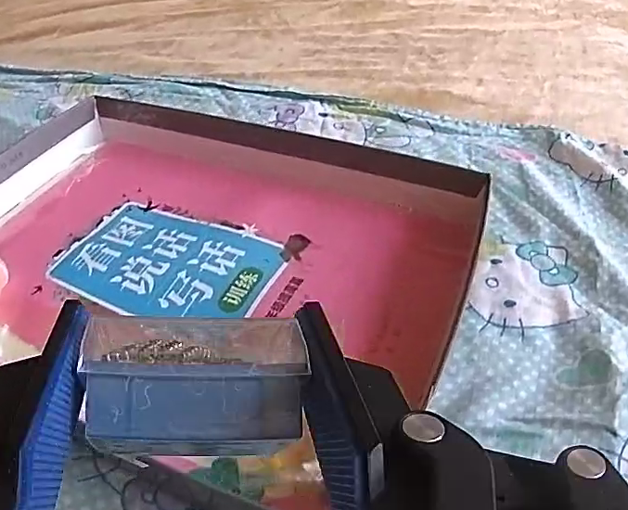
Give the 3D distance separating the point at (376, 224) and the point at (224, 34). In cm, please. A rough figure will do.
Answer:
Straight line: 35 centimeters.
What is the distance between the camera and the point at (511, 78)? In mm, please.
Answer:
It's about 514 millimeters away.
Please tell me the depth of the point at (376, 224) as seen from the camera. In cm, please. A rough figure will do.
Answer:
About 35 centimeters from the camera.
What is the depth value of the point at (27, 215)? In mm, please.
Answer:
The depth is 352 millimeters.
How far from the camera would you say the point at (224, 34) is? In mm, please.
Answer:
About 586 millimeters from the camera.
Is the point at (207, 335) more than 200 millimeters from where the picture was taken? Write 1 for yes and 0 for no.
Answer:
0
